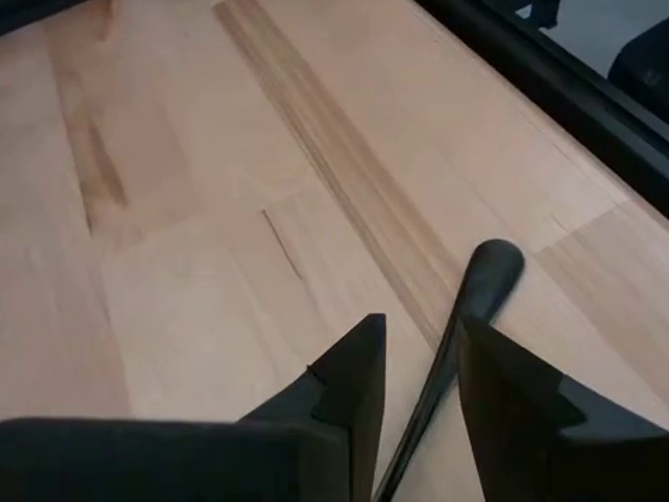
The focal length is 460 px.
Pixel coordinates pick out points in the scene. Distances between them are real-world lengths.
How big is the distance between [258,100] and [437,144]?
0.310ft

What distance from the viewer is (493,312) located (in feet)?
0.485

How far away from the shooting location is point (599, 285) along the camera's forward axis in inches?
5.84

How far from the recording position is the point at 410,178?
186 millimetres

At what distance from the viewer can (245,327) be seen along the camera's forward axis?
16.8 cm

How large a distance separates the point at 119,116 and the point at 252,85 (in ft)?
0.235

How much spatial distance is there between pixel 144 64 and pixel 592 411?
0.283 m

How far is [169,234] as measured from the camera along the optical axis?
19.7 centimetres

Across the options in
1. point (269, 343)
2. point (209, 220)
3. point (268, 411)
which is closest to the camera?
point (268, 411)

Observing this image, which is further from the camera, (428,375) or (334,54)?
(334,54)

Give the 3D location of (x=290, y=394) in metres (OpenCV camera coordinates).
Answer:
(-0.006, 0.021, 0.067)

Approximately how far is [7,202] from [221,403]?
157 millimetres

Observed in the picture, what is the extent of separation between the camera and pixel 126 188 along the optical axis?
21.8cm

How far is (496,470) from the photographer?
0.074 metres

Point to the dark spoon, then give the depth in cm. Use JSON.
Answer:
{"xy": [495, 265], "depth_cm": 15.4}

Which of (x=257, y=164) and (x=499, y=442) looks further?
(x=257, y=164)

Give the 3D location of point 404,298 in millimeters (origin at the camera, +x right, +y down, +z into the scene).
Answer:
(25, 17, 160)

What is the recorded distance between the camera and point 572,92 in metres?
0.182
